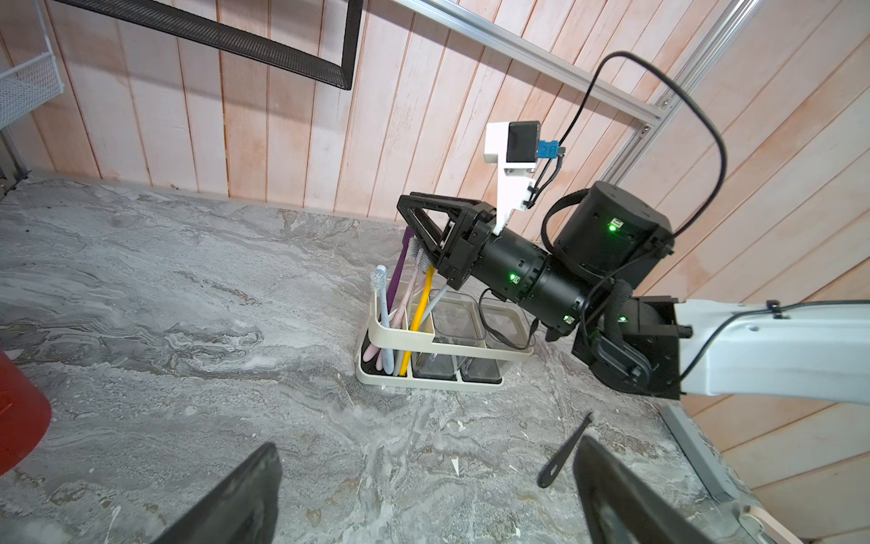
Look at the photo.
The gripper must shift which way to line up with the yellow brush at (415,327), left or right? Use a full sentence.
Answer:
From the hand's current position, the yellow brush at (415,327) is to the left.
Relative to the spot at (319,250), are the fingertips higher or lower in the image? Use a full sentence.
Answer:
In the image, the fingertips appear lower than the spot at (319,250).
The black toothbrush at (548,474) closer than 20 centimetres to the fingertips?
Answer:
no
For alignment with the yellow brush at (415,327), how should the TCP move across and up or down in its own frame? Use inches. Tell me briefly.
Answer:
The gripper should go 0.5 inches left and 4.7 inches down.
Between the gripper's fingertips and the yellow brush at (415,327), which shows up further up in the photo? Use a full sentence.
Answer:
In the photo, the yellow brush at (415,327) appears further up.
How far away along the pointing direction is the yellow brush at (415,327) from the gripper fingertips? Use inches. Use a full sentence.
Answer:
The remaining forward travel before the fingers are even with the yellow brush at (415,327) is 9.0 inches.
